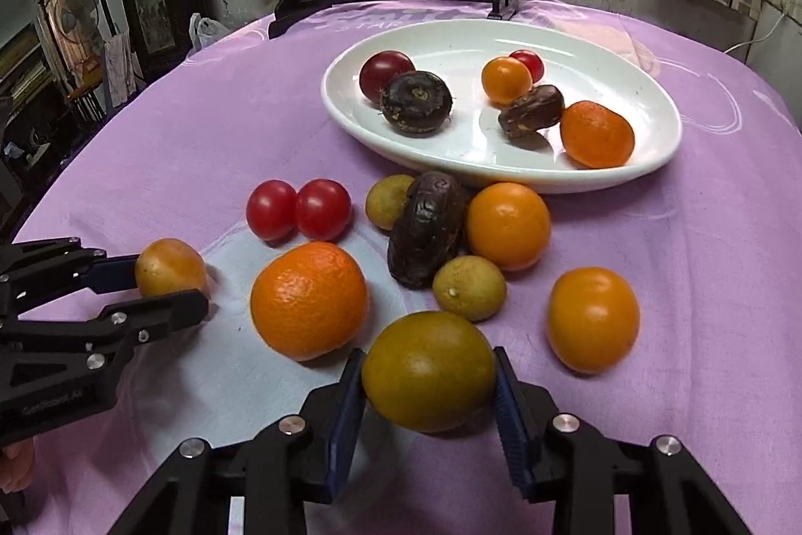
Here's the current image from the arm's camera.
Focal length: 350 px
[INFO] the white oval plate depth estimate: 23.3 centimetres
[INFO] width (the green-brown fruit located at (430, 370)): 3.9 centimetres
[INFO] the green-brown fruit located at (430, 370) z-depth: 9.3 centimetres
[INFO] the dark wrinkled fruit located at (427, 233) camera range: 12.6 centimetres
